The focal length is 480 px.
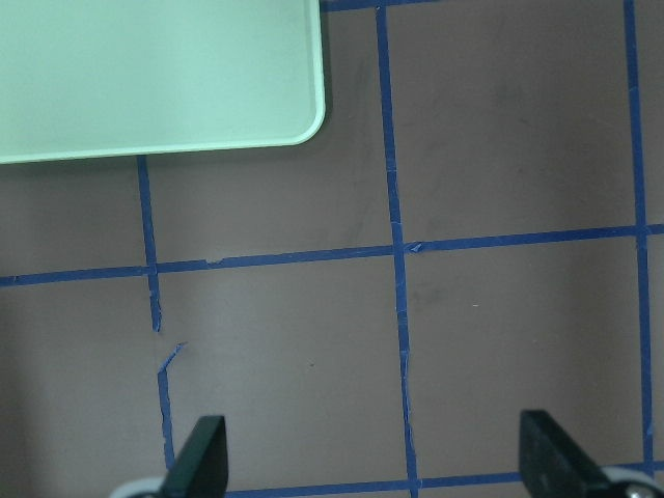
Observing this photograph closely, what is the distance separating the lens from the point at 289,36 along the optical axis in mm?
459

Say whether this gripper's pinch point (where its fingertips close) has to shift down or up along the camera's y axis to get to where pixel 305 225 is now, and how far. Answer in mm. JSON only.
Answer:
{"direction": "up", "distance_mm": 82}

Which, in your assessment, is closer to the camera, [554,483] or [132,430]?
[554,483]

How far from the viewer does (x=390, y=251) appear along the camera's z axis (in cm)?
47.4

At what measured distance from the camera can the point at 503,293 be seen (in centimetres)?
47.5

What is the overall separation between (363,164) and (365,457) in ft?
0.96

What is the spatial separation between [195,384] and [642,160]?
49.2 cm

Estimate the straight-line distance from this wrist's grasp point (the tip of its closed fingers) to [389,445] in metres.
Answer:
0.36

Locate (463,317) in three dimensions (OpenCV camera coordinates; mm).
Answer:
(129, 67, 477)

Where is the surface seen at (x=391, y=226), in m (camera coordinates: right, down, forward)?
(0.057, -0.023, 0.472)

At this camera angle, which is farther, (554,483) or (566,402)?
(566,402)

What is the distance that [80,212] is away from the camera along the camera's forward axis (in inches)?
18.73

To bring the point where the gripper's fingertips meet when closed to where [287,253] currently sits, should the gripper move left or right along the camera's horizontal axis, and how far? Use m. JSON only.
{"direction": "left", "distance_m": 0.057}

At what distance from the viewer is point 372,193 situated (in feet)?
1.54

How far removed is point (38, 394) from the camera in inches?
19.28

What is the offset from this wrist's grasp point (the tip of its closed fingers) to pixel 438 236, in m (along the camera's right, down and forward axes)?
(0.091, -0.072, 0.312)

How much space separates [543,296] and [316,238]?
23.0 centimetres

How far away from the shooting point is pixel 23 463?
0.49 meters

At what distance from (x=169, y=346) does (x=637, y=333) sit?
466 millimetres

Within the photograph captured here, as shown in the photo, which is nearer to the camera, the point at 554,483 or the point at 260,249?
the point at 554,483

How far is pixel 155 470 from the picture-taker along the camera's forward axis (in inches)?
19.41

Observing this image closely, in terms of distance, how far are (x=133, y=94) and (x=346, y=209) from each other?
0.23 meters

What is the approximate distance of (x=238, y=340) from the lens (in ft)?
1.58

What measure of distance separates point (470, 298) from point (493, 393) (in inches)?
3.92

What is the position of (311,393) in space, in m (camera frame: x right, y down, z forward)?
(-0.022, 0.144, 0.485)
